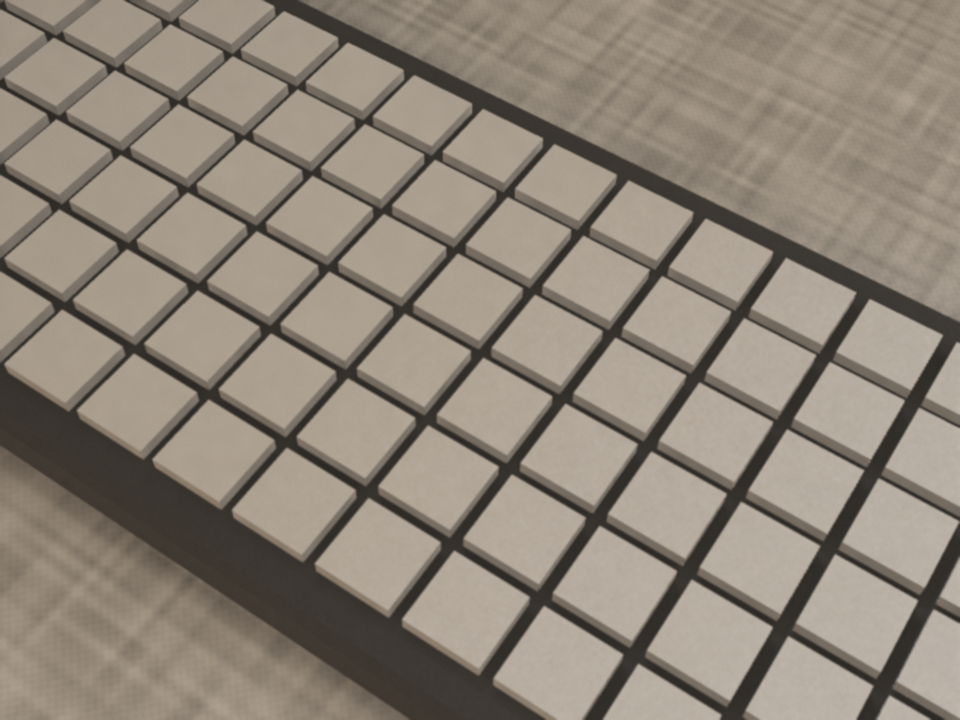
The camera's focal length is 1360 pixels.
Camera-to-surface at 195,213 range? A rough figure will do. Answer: Looks like 11 inches.
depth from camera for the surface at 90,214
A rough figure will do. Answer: I'd estimate 11 inches.
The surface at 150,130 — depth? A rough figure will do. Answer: The depth is 12 inches.
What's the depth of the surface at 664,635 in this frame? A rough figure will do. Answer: Roughly 9 inches.
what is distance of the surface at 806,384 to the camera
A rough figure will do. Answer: Maybe 11 inches.
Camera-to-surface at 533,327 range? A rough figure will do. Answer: 11 inches or so.
